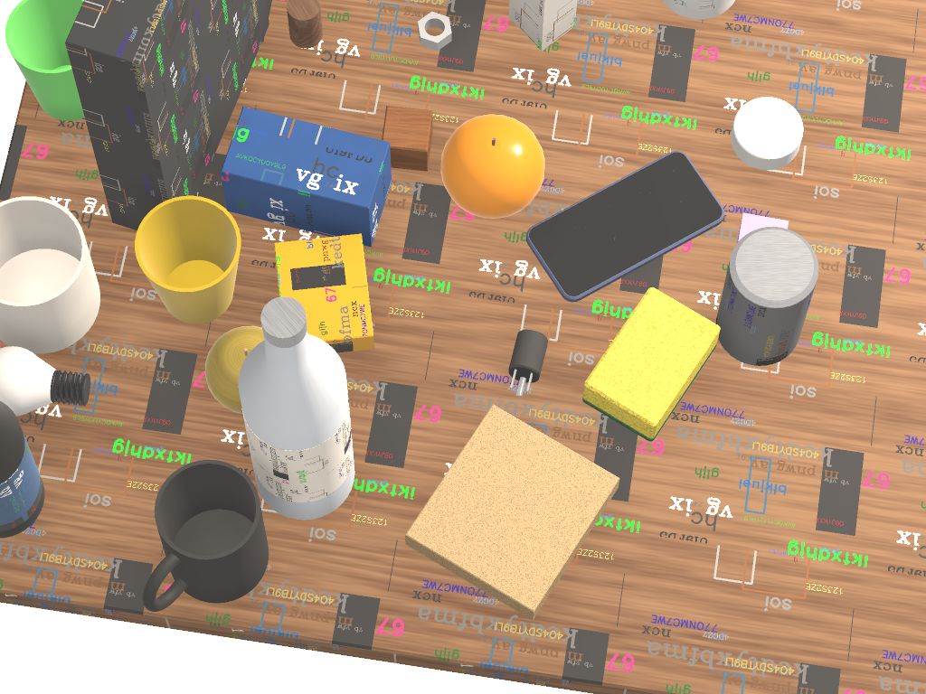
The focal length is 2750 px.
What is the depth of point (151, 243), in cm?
210.3
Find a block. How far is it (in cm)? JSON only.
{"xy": [409, 136], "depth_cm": 216.7}
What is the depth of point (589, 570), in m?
2.069
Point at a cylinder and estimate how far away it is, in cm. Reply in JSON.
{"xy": [305, 23], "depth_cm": 220.1}
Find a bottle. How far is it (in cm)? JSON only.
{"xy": [297, 416], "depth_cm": 190.1}
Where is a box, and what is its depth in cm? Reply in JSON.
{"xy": [160, 91], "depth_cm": 197.7}
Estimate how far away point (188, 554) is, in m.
1.963
